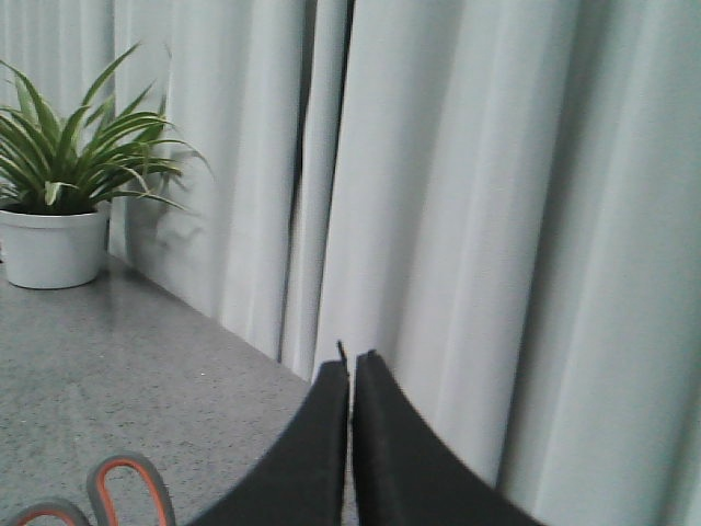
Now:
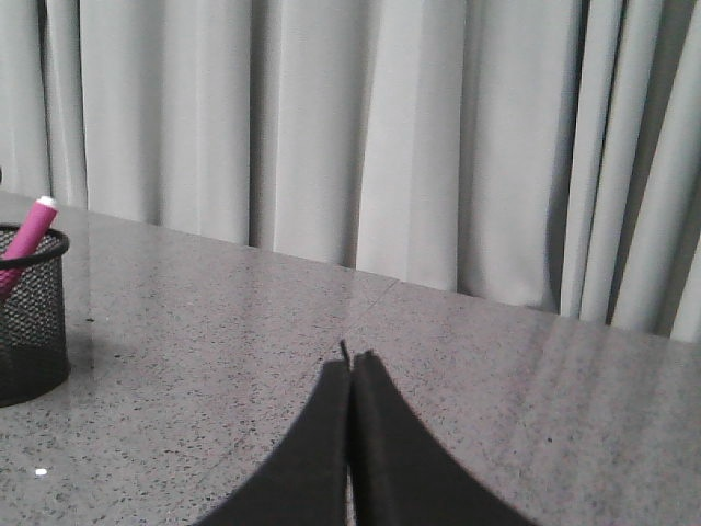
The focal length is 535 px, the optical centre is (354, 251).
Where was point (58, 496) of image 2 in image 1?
out of view
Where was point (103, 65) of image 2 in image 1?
[351, 237]
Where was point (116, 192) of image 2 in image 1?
hidden
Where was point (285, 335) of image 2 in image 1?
out of view
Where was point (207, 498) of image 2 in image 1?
out of view
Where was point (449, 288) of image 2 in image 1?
out of view
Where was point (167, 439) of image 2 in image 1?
out of view
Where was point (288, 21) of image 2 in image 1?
[613, 234]
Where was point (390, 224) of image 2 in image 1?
out of view
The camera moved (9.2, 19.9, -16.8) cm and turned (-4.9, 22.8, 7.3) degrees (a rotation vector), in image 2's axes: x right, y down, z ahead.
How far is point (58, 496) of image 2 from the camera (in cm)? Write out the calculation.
Match in image 1: out of view, so can't triangulate
Depth ≈ 27.7 cm
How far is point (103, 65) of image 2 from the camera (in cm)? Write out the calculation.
Match in image 1: (351, 237)
Lens distortion: small
Corrected for the turn = (351, 237) rotated by (4.9, -22.8, -7.3) degrees = (120, 202)
Disparity in y = 202 − 65 = 137 px
Pixels from centre = 202 − 251 = -49 px
Depth = (focal length × move down − pixels from centre × move ahead) ÷ disparity = (535 × 19.9 − (-49) × (-16.8)) ÷ 137 = (10646.5 − 823.2) ÷ 137 = 9823.3 ÷ 137 = 71.7 cm
